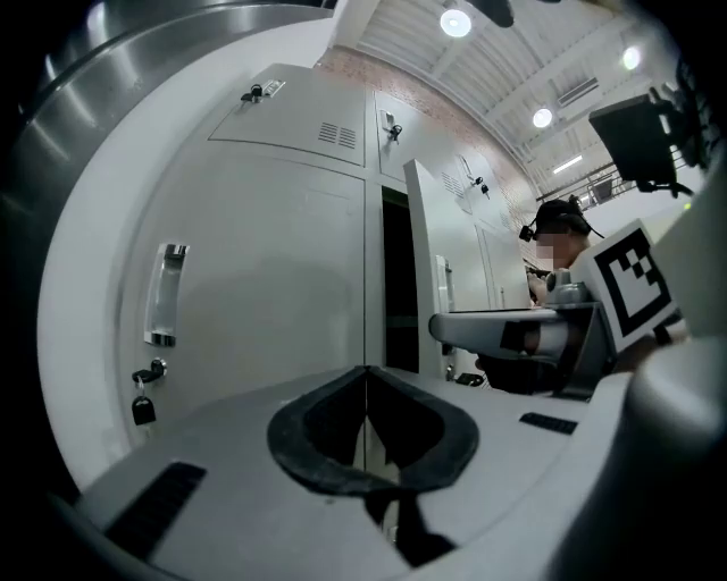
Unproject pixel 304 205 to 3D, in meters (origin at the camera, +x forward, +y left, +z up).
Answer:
(0.198, 0.075, 0.104)

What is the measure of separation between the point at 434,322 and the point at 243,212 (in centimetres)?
23.7

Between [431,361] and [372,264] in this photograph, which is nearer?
[431,361]

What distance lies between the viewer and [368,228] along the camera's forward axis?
22.9cm

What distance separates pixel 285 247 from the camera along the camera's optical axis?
0.589ft

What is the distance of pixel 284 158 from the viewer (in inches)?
7.78

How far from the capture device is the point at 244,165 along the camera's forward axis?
17.3 centimetres

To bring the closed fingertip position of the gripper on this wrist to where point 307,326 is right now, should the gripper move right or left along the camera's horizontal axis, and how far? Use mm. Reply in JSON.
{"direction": "left", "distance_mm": 68}

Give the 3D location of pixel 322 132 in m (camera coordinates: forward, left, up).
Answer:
(0.234, 0.075, 0.272)

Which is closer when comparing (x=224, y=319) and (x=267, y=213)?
(x=224, y=319)

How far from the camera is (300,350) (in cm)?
16.5

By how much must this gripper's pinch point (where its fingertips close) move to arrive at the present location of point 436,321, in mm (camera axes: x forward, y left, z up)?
(36, -57, 23)

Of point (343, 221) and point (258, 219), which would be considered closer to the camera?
point (258, 219)

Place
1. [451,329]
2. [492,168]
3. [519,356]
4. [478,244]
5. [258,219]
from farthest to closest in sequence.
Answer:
[492,168]
[478,244]
[258,219]
[451,329]
[519,356]

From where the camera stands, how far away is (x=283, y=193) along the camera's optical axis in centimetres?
18.9

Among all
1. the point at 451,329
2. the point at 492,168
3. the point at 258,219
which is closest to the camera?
the point at 451,329

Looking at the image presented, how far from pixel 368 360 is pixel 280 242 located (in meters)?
0.170

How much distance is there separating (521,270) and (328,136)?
649mm

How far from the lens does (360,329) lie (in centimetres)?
19.6

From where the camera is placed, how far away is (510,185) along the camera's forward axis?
65.8 centimetres

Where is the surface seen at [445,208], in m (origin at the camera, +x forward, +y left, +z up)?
(0.243, -0.128, 0.126)

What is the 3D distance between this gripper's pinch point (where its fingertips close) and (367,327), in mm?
90

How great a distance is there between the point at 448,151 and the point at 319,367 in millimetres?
627

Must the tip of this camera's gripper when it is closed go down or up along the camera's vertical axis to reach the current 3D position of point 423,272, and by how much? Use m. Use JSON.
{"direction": "up", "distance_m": 0.069}

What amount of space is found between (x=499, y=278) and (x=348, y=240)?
380 millimetres

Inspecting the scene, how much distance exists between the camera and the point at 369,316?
8.02 inches

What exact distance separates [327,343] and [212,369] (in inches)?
4.78
